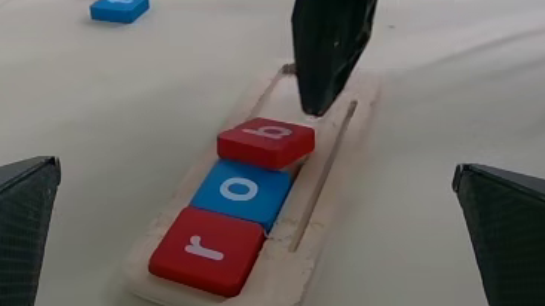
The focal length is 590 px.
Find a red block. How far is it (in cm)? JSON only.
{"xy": [208, 251], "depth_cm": 18.9}
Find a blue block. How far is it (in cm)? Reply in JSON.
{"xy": [241, 192], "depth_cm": 21.5}
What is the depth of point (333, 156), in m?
0.23
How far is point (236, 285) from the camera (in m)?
0.18
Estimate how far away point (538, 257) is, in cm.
7.8
